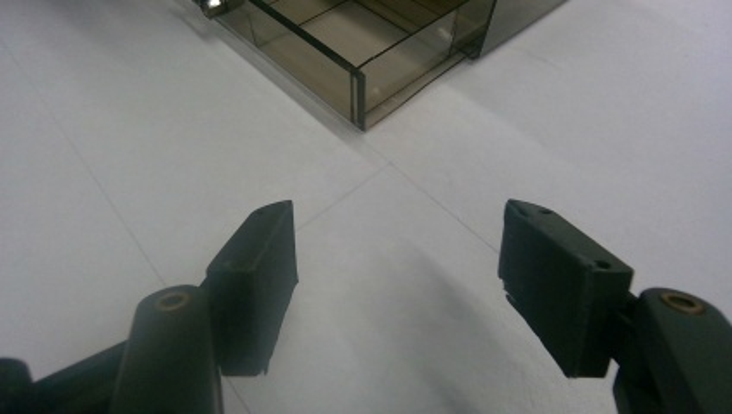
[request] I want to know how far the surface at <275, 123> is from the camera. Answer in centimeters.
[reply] 16.5 cm
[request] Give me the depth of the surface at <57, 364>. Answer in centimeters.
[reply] 11.1 cm
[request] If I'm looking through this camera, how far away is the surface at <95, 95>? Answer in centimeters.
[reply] 17.0 cm
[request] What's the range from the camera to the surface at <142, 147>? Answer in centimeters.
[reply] 15.5 cm
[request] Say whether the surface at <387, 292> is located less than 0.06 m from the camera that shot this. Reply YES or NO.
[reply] NO
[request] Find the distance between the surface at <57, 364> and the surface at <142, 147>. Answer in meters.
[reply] 0.084 m
